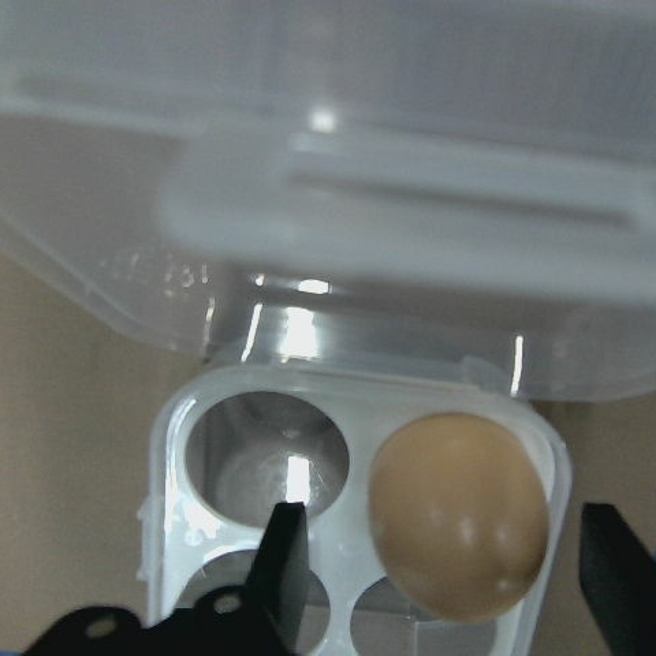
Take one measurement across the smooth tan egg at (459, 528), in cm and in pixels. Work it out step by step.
Physical span ~ 4.5 cm
Opposite edges: (459, 414), (459, 621)
Span in pixels = 621 - 414 = 207 px
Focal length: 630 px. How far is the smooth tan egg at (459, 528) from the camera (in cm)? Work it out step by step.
Distance = focal length * physical span / span in pixels = 630 * 4.5 / 207 = 13.7 cm
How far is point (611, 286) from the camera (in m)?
0.17
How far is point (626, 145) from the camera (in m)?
0.16
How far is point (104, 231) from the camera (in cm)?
16.9
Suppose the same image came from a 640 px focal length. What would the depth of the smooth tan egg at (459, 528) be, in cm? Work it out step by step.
Distance = focal length * physical span / span in pixels = 640 * 4.5 / 207 = 13.9 cm
